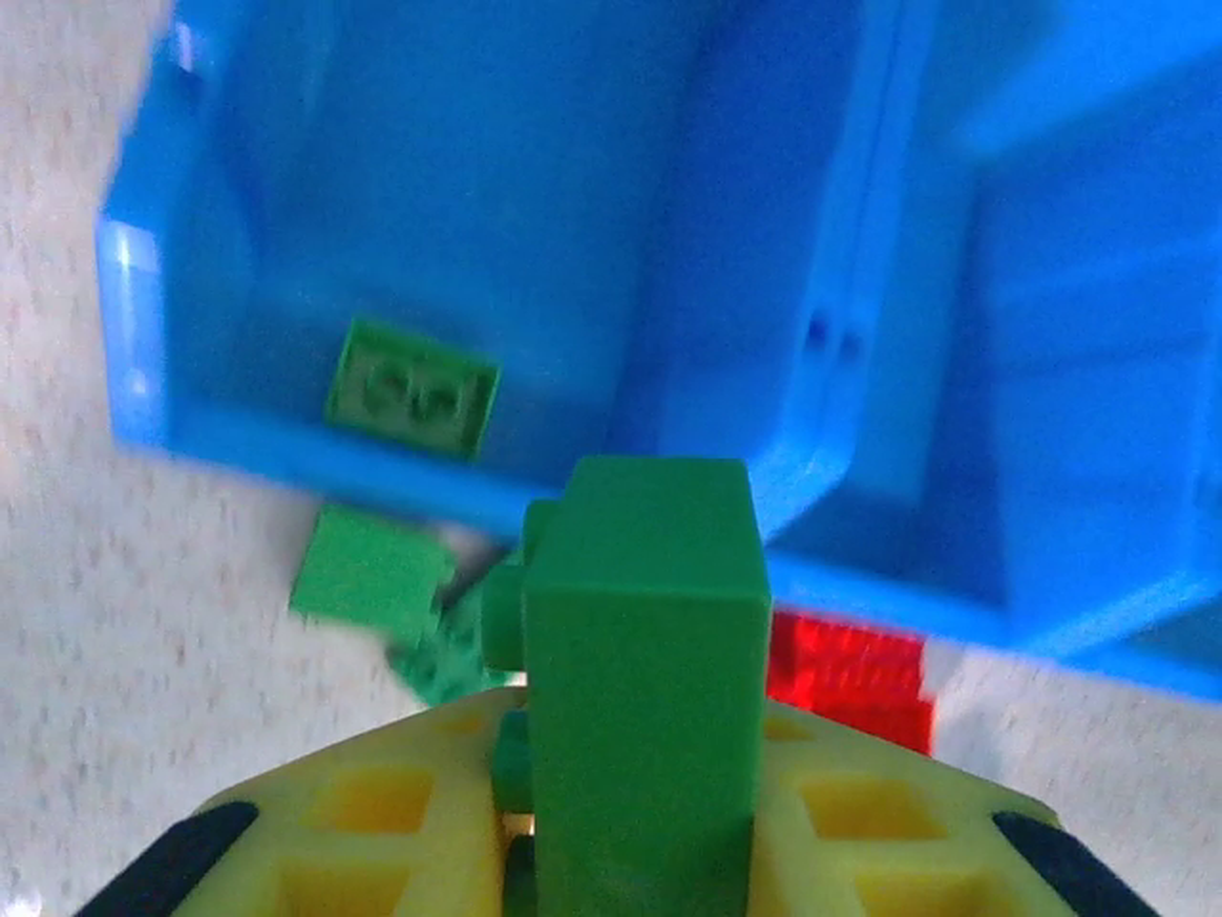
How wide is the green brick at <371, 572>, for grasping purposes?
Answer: Around 3.8 cm, I'd say.
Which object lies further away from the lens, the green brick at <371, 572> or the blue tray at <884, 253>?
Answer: It would be the green brick.
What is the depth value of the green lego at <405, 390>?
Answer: It's roughly 23.3 cm from the lens.
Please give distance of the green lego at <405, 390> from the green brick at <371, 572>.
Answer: Approximately 5.7 cm.
